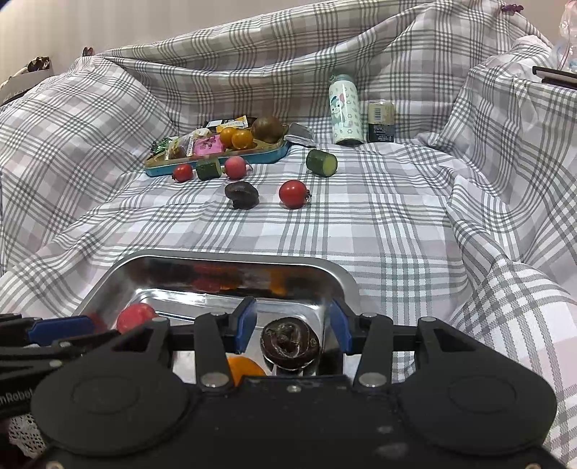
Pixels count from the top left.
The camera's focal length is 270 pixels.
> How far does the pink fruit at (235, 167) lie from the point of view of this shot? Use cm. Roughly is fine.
42 cm
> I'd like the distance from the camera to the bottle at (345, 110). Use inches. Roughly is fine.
20 in
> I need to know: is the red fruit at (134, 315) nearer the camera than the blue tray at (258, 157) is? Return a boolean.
true
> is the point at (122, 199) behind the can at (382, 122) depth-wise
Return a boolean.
false
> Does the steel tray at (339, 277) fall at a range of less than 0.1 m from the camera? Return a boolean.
false
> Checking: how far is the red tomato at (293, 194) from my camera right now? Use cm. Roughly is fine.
33 cm
